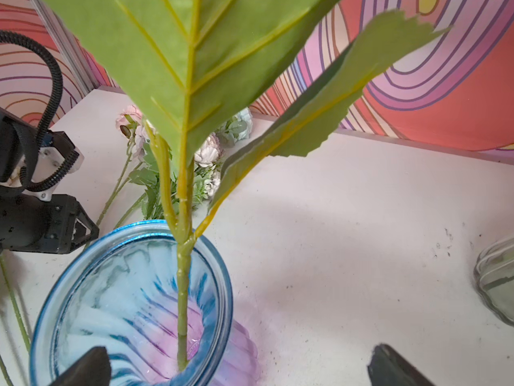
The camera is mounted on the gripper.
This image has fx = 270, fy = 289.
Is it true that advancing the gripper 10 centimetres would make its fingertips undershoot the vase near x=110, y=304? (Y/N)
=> N
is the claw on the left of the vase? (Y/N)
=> N
